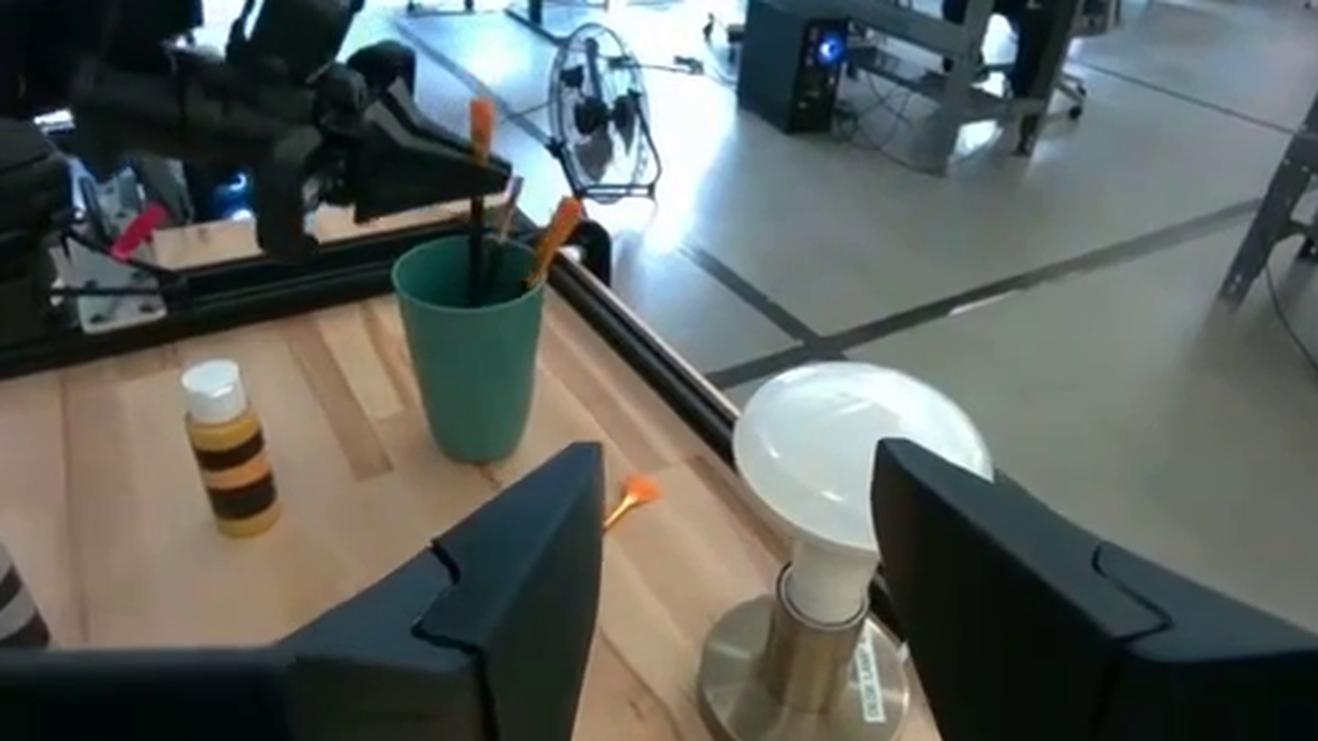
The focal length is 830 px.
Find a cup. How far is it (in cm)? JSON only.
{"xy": [471, 340], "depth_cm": 45.5}
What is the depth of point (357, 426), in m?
0.533
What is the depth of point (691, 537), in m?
0.477
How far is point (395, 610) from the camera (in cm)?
6.3
